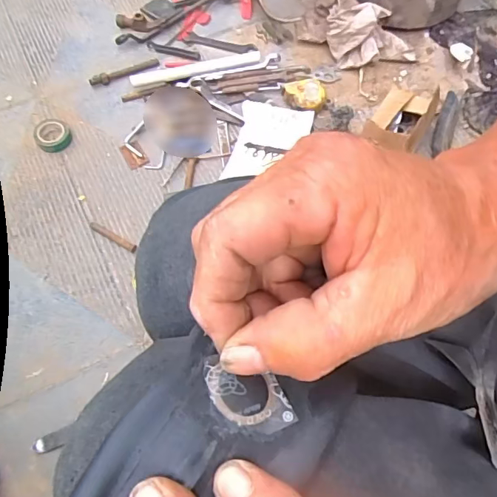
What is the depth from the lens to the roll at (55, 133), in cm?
77.4
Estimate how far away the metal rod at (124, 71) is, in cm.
84.4
